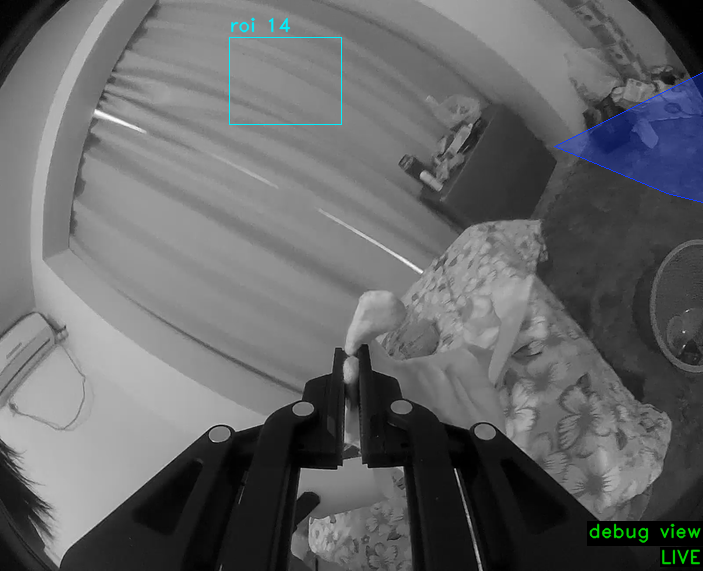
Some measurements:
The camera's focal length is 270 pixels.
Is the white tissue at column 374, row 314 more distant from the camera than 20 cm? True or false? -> false
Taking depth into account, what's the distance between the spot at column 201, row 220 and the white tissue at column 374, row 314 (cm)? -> The distance is about 135.8 cm.
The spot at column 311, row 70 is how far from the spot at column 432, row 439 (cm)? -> About 142.4 cm apart.
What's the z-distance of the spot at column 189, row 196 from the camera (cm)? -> Maybe 113.0 cm.
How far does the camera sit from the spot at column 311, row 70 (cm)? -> It's about 95.9 cm away.
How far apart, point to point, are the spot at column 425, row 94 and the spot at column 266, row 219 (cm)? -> It's about 100.3 cm.
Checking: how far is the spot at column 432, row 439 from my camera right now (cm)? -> The depth is 6.7 cm.
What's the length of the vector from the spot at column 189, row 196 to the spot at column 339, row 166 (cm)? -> That's roughly 76.9 cm.
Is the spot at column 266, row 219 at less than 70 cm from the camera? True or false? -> false
